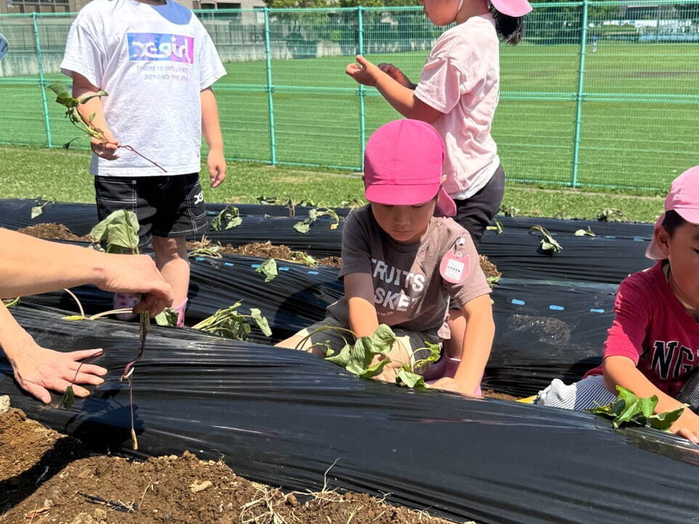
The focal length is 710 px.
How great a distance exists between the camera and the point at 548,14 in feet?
32.2

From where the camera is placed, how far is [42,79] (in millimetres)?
12184

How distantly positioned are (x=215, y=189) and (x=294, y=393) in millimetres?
6167

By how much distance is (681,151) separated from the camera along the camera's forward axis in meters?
9.78

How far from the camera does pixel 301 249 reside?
4.04 metres

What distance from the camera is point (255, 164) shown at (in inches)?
406

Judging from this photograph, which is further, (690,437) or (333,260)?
(333,260)

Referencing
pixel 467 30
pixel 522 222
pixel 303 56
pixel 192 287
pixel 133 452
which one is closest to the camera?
pixel 133 452

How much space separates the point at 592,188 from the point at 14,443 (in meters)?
7.34

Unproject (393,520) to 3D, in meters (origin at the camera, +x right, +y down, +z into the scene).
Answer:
(0.09, 0.53, 1.49)

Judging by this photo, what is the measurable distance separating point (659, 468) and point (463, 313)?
1.00 meters

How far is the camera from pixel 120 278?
4.90ft

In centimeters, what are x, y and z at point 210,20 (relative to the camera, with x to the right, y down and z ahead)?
(-242, -423, 1247)

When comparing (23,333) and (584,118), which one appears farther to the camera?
(584,118)

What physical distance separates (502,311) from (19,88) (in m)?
14.8

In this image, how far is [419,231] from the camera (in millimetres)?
2287

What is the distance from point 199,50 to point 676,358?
2.38m

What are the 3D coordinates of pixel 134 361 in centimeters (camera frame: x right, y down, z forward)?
(-54, 25, 186)

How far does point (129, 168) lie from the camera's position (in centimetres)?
302

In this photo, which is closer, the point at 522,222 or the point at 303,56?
the point at 522,222

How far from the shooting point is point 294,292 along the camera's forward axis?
10.5ft

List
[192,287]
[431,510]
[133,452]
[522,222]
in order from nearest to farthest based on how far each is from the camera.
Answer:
[431,510] < [133,452] < [192,287] < [522,222]

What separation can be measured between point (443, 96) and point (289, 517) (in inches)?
66.8
